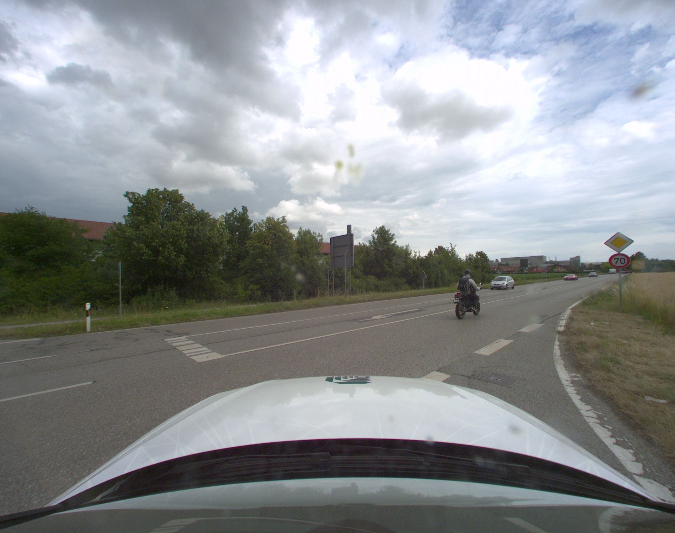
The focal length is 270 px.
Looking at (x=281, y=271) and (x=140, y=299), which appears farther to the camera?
(x=281, y=271)

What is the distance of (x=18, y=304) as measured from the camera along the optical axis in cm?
1673

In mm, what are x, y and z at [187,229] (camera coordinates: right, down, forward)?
(-9938, -2417, 18481)

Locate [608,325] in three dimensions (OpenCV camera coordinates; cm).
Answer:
(756, 163, 742)

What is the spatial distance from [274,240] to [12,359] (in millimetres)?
18944

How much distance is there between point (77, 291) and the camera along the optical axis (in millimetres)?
18230

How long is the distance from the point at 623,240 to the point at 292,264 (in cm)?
2371

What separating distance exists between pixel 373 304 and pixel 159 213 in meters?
16.5

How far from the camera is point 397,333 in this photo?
24.1 feet

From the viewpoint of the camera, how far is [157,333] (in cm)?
902

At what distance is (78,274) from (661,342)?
90.6 ft

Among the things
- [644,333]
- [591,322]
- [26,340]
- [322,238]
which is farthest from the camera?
[322,238]

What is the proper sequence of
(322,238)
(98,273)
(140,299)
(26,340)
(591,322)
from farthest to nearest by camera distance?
(322,238), (98,273), (140,299), (26,340), (591,322)

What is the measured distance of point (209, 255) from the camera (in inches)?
794

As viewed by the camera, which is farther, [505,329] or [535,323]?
[535,323]

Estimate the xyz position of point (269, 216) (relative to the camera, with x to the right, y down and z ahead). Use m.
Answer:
(-6.50, -4.68, 26.46)

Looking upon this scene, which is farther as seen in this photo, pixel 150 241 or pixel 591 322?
pixel 150 241

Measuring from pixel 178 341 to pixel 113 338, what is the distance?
286 cm

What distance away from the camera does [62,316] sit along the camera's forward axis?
14753 millimetres

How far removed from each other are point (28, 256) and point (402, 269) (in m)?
35.3

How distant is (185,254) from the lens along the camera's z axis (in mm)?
19327

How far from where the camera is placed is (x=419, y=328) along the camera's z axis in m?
7.95

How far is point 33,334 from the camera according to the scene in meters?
9.46
